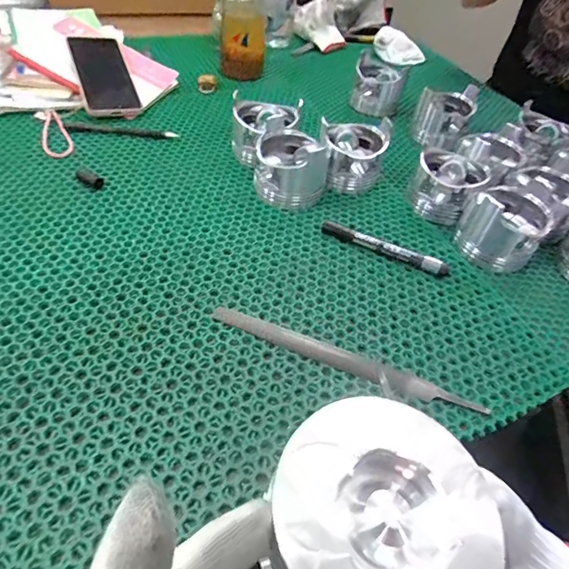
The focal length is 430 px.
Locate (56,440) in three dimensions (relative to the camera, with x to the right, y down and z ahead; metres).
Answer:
(-0.164, 0.112, 0.308)

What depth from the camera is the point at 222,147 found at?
0.60 meters

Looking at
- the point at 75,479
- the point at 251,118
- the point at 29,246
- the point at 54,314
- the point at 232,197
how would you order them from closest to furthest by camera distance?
the point at 75,479 < the point at 54,314 < the point at 29,246 < the point at 232,197 < the point at 251,118

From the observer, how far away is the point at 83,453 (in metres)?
0.30

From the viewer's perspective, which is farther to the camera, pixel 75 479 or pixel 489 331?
pixel 489 331

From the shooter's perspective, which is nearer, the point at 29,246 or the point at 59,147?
the point at 29,246

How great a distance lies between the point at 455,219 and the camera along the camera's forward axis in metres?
0.51

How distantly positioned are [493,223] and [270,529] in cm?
39.8

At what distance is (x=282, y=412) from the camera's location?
0.34 m

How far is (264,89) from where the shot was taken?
0.93 meters

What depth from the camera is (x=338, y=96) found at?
92.4 centimetres

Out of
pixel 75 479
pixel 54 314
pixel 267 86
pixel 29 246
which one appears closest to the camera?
pixel 75 479

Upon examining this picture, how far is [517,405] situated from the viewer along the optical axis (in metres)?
0.36

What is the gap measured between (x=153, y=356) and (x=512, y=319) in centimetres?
34.5

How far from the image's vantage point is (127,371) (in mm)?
349

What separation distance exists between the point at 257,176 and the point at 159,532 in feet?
1.49

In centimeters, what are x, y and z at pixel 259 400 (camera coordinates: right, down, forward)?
(-2.0, 9.3, 34.4)

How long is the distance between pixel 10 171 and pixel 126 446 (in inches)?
15.15

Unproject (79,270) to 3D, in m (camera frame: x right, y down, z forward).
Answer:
(-0.199, -0.013, 0.416)

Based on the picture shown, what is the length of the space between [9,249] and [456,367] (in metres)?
0.44

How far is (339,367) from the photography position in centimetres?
36.9

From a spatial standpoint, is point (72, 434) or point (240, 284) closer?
point (72, 434)

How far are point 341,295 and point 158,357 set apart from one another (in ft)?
0.60
